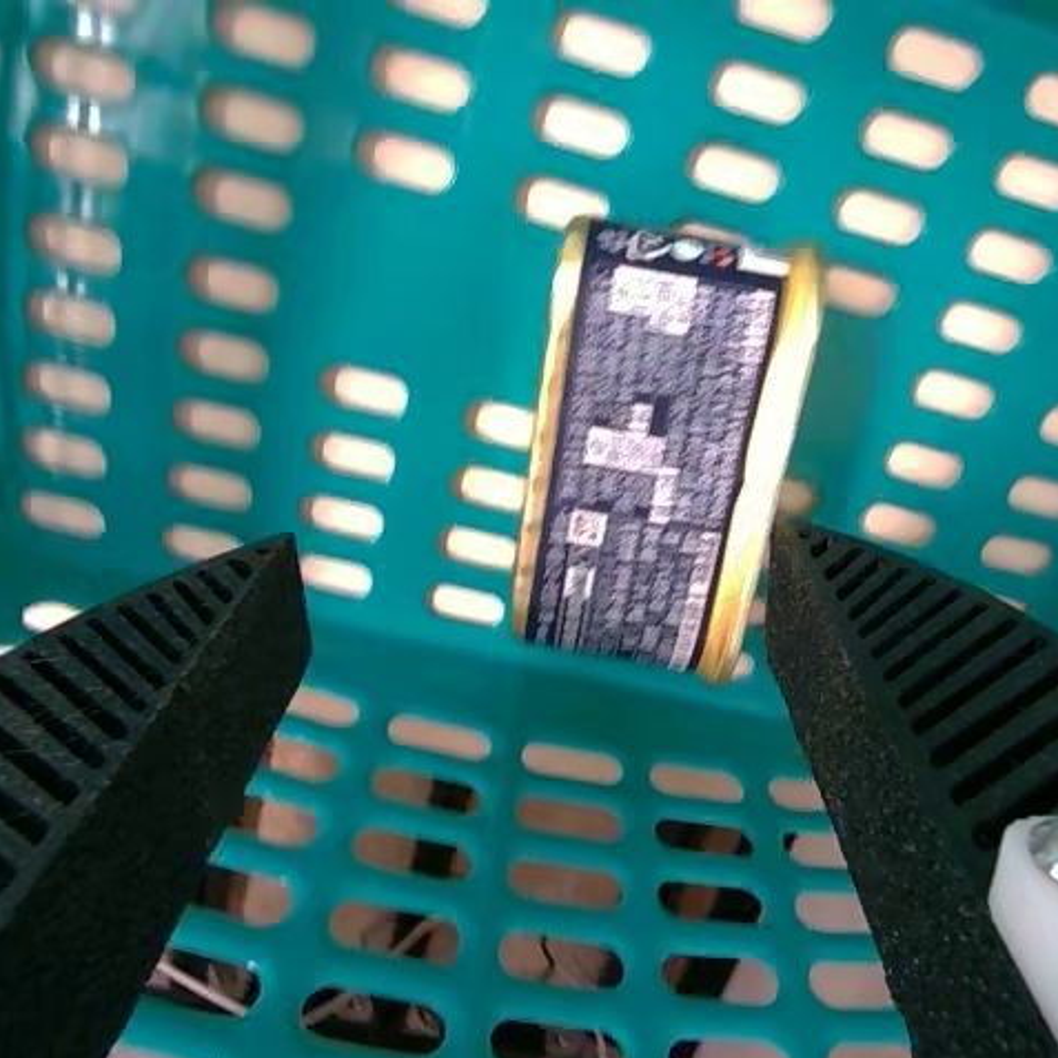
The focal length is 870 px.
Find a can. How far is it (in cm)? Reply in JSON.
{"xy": [679, 342], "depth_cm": 16.8}
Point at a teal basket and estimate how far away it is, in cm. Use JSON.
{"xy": [222, 265], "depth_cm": 20.8}
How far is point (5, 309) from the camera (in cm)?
20.8
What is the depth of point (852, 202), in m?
0.207
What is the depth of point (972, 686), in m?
0.092
